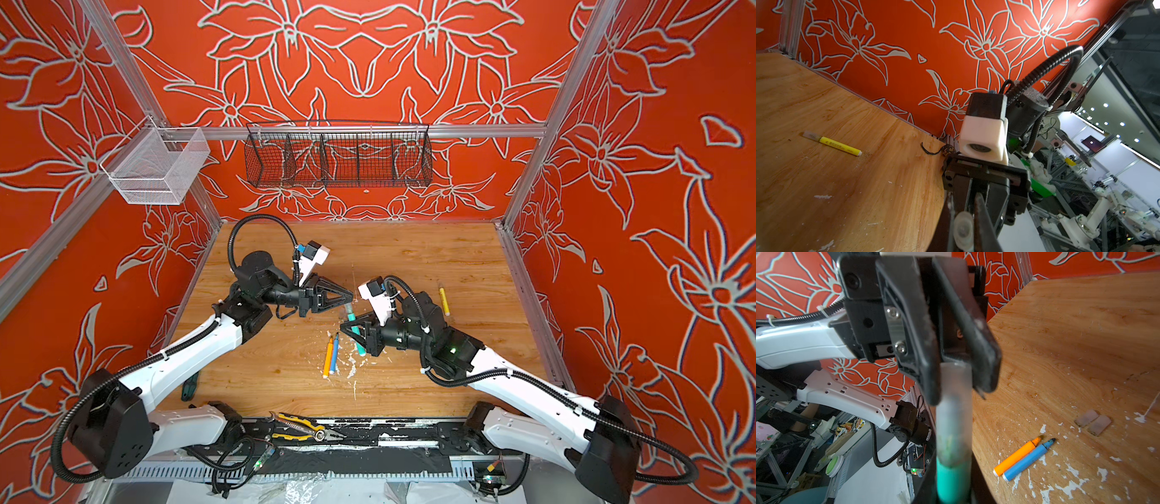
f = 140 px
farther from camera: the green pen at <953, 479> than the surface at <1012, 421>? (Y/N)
N
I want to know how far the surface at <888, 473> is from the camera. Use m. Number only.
0.478
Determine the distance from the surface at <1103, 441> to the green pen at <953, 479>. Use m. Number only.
0.322
